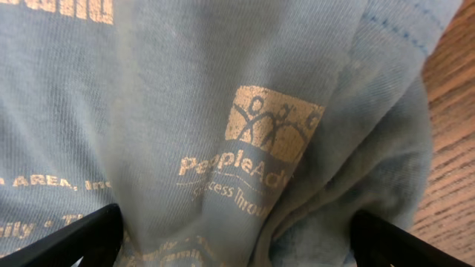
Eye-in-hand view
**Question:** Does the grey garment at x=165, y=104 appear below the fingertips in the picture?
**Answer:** No.

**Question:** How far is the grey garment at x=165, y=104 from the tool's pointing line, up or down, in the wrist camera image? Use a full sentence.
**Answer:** Measured in the wrist cam image, the grey garment at x=165, y=104's vertical distance from the end effector's aim line is 4.8 cm up.

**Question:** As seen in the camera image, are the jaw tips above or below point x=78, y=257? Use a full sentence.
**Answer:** In the camera image, the jaw tips are above point x=78, y=257.

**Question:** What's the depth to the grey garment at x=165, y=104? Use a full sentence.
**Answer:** The grey garment at x=165, y=104 sits 7.5 cm from the camera.

